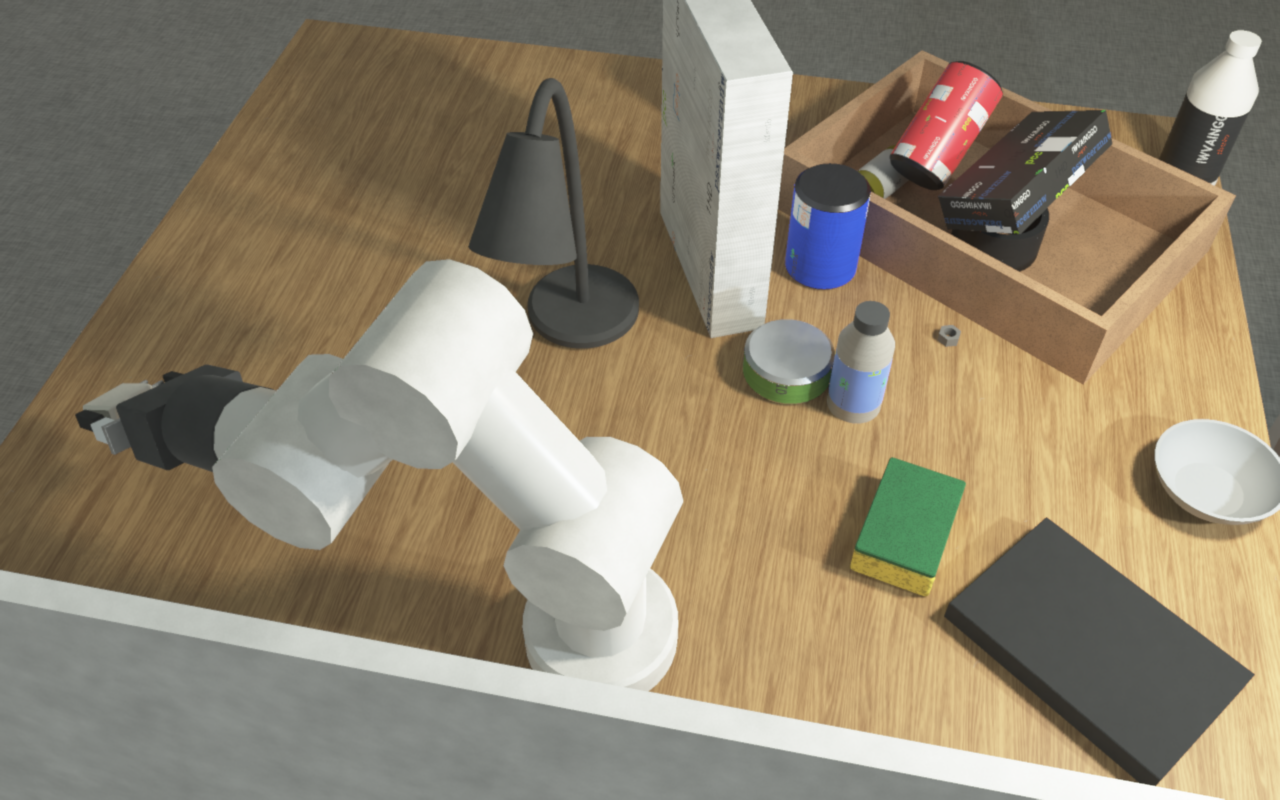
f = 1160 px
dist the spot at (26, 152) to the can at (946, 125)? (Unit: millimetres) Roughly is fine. Approx. 2319 mm.
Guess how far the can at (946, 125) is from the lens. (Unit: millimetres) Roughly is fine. Approx. 1197 mm.
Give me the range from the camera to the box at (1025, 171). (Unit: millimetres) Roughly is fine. Approx. 1135 mm.
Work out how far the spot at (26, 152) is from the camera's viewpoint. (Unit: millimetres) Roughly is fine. Approx. 2702 mm.
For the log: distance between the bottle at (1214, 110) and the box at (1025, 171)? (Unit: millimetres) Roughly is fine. Approx. 246 mm.
